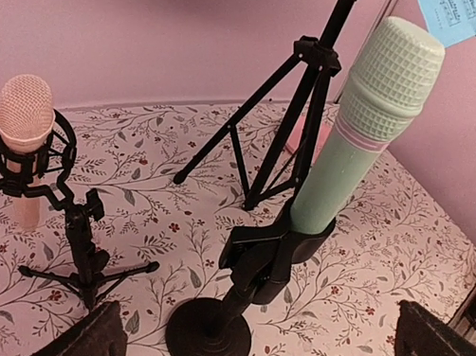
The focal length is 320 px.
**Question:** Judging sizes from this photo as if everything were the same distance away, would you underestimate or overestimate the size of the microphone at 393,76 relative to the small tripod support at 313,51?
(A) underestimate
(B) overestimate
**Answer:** (B)

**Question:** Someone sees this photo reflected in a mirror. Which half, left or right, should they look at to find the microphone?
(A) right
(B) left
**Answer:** (B)

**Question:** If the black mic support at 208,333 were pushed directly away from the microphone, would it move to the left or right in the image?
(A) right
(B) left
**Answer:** (B)

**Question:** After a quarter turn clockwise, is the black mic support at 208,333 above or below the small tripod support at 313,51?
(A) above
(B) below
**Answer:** (A)

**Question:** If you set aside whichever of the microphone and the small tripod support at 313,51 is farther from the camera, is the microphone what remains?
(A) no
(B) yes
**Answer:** (B)

